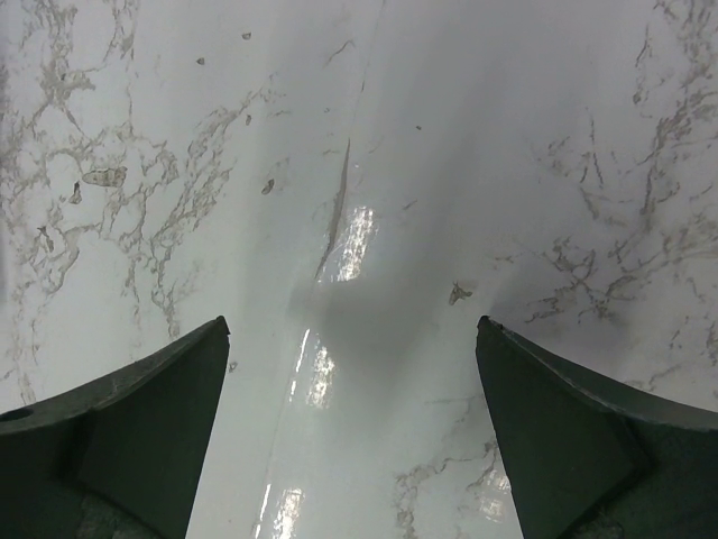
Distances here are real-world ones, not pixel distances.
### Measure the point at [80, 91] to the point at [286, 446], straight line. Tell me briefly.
About 186mm, straight-line.

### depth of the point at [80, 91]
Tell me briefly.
Roughly 200mm from the viewpoint.

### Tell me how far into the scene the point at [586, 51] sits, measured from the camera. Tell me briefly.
I'd estimate 134mm.

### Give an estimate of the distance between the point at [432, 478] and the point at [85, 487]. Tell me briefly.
The distance is about 127mm.

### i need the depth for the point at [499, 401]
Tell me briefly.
About 126mm from the camera.

